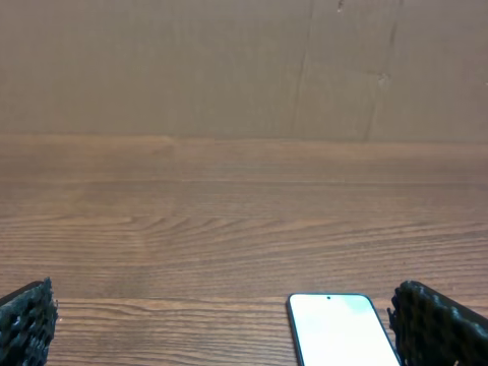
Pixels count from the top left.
From where this photo was taken, how far away is the phone at <338, 329> (centimetres)? Format: JSON
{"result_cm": 27.0}
How much lateral travel brings the tool tip in line with the phone at <338, 329> (centimetres)? Format: JSON Use signs: + is right.
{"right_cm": 10.1}
